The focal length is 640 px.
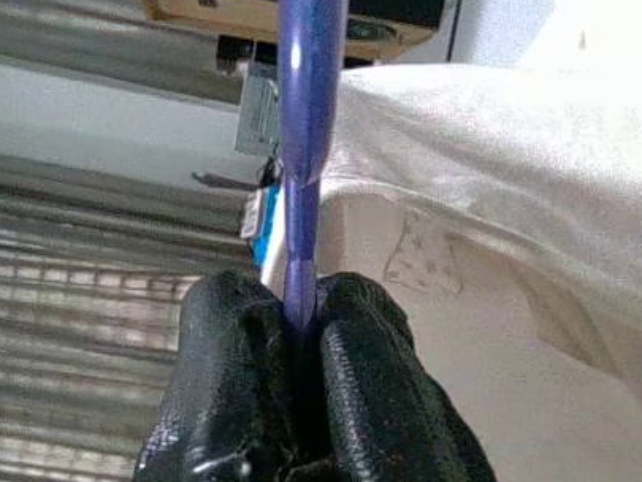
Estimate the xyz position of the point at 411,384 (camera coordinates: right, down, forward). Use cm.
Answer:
(0.9, 1.5, 6.9)

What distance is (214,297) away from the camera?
3.30 inches

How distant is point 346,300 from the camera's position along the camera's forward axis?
8.2 centimetres

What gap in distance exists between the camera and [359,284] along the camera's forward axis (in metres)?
0.086

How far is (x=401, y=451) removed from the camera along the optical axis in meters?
0.061

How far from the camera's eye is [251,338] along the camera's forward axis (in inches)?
2.98

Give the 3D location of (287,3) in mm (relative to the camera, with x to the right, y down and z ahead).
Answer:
(-4, -25, 69)

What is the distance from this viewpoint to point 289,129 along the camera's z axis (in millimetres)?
73

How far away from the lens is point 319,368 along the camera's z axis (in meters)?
0.077

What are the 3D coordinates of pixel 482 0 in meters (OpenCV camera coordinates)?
(0.164, -0.246, 0.695)

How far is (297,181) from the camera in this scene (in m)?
0.073

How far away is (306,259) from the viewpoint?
8.0 cm
